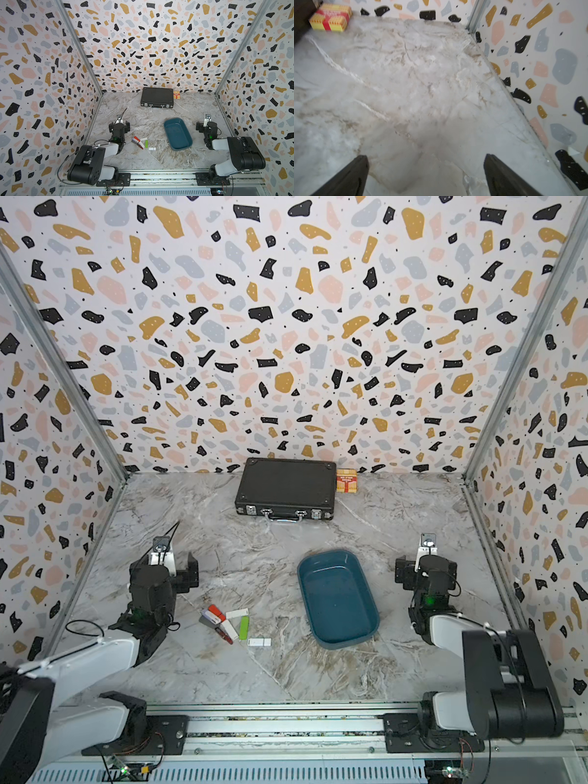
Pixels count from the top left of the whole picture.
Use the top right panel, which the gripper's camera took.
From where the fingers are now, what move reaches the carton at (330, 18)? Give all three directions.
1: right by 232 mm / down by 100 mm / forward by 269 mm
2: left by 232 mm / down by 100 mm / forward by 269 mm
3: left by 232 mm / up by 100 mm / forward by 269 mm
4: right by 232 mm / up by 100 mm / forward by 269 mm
3
